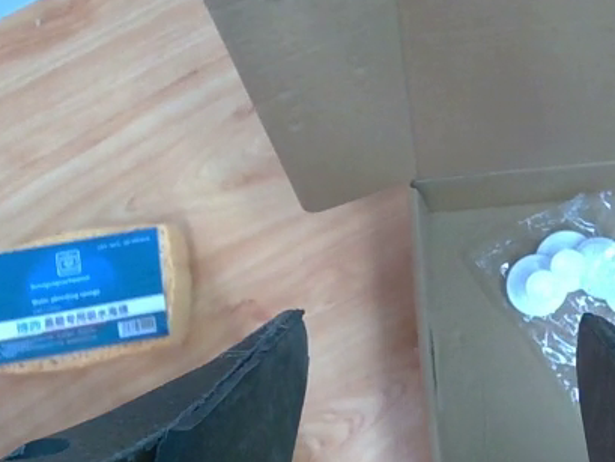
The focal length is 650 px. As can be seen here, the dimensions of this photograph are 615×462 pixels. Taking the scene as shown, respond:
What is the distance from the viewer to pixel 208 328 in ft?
1.30

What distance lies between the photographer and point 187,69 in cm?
42.6

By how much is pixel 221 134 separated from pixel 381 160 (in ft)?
0.46

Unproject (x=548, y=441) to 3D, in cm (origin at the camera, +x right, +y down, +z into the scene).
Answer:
(13.5, 11.9, 34.5)

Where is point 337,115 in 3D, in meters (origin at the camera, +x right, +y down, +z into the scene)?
(0.013, -0.046, 0.265)

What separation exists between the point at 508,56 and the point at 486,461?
0.23m

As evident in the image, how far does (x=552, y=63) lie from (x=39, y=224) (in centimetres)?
31.9

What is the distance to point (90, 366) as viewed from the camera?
406mm

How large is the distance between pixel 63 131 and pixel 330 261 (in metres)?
0.18

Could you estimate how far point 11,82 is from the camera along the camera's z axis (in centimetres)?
44.8

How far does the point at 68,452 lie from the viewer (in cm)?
7.7

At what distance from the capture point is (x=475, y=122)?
0.28 metres

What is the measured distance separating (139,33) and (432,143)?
0.745ft

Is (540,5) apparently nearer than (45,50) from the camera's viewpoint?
Yes

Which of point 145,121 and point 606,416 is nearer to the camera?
point 606,416

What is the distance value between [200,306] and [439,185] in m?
0.16

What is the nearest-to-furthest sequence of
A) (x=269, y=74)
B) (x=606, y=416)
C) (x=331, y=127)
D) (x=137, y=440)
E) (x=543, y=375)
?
(x=137, y=440) < (x=606, y=416) < (x=269, y=74) < (x=331, y=127) < (x=543, y=375)

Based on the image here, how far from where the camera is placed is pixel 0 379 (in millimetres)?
416

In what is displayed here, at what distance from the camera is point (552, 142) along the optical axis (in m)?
0.30

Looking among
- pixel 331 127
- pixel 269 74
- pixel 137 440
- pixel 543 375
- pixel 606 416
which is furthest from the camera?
pixel 543 375

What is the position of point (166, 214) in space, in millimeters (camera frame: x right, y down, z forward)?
(-81, -10, 413)

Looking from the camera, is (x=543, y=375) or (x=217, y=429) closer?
(x=217, y=429)

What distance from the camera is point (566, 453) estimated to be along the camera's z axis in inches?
13.45
